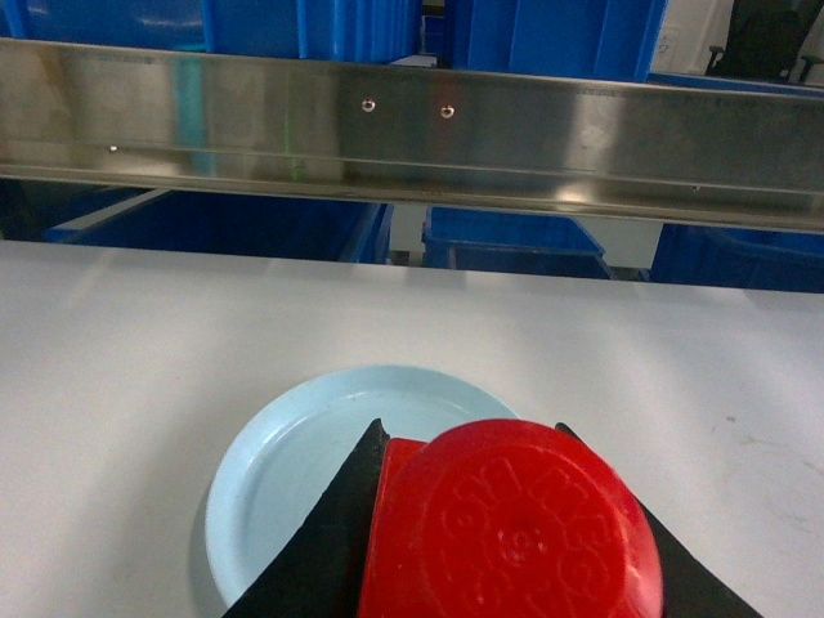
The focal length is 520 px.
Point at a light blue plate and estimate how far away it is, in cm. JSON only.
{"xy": [298, 478], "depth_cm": 29.3}
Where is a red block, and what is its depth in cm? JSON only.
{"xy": [515, 528], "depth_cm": 6.2}
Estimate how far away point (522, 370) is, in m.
0.388
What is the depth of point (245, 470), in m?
0.286
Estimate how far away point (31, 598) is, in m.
0.241
